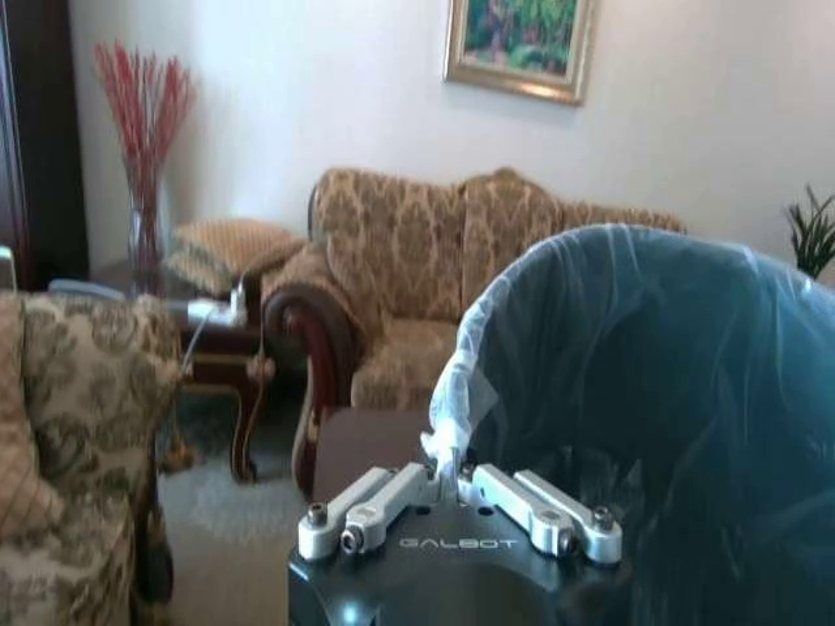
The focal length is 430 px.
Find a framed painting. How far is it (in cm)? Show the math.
Location: (519, 46)
Endpoints: (448, 40), (588, 52)
Apparent size = √((588 - 448)² + (52 - 40)²) = 141 px
Actual size ≈ 80.1 cm
Depth = focal length × actual size / apparent size = 430 × 80.1 / 141 = 244.3 cm
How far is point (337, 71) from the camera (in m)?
2.212
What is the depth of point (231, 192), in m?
2.230
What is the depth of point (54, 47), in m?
1.863
